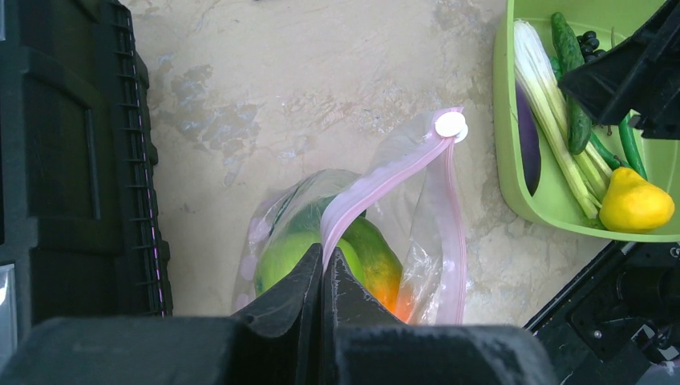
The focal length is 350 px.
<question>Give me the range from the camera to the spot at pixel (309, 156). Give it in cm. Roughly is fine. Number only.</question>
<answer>45</answer>
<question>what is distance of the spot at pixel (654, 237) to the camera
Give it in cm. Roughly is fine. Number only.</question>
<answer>40</answer>
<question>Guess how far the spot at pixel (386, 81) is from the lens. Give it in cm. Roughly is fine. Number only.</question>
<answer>49</answer>
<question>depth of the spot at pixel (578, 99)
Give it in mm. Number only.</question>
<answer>298</answer>
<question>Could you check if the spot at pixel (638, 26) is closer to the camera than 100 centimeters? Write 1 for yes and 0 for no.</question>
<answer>1</answer>
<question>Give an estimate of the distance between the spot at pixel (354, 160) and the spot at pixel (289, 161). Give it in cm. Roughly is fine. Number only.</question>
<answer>9</answer>
